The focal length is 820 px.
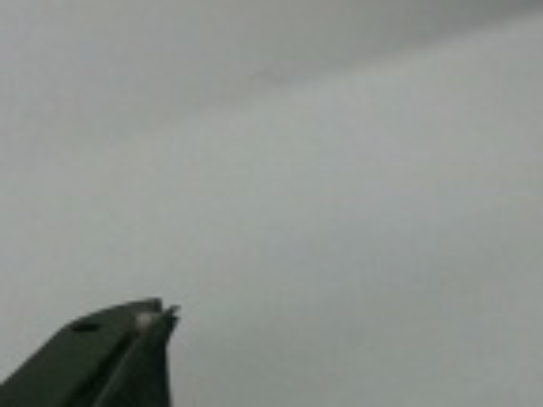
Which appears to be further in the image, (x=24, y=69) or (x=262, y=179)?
(x=24, y=69)

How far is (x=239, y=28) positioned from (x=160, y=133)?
41mm

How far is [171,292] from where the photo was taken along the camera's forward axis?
0.15 metres

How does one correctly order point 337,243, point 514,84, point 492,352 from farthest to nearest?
point 514,84
point 337,243
point 492,352

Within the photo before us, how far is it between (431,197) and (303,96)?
4.2 centimetres

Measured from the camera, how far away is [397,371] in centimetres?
13.9

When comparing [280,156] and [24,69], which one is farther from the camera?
[24,69]

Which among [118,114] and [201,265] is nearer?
[201,265]

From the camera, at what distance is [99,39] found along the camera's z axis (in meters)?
0.21

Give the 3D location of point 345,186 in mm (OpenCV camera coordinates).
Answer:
(16, -3, 171)

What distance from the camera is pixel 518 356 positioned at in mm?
139

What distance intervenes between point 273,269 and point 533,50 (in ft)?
0.30

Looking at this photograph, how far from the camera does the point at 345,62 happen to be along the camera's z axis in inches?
7.83

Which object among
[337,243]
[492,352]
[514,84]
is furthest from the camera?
[514,84]

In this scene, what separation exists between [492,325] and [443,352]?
0.036 feet

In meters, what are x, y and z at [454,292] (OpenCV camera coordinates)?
(0.034, 0.017, 0.150)

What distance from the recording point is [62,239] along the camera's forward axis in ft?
0.54

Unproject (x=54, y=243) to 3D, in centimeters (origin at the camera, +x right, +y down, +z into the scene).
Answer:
(-4.1, 0.8, 16.5)

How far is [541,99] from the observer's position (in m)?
0.19

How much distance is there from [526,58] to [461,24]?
0.02 metres

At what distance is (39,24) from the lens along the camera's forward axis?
0.707 feet

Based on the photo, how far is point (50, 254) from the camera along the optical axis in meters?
0.16
